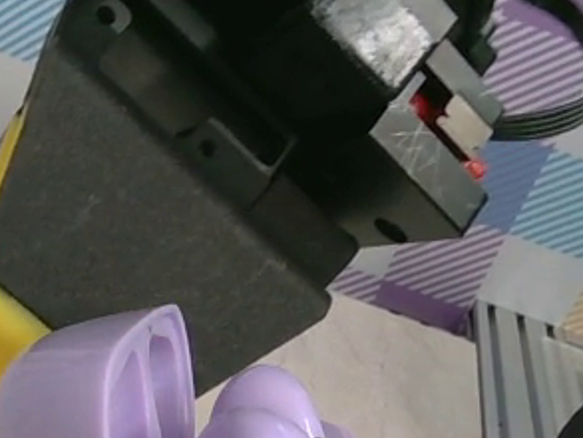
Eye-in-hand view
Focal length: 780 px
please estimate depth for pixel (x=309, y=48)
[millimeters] 115 millimeters or so.
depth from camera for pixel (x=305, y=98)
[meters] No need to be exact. Close to 0.12 meters.
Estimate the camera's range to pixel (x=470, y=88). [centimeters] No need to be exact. Pixel (x=470, y=88) sits about 13 centimeters away.
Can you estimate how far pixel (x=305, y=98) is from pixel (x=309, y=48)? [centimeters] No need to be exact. I'd say 1 centimeter.
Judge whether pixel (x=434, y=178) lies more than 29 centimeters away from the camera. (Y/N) N
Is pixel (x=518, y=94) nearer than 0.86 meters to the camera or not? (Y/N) Y
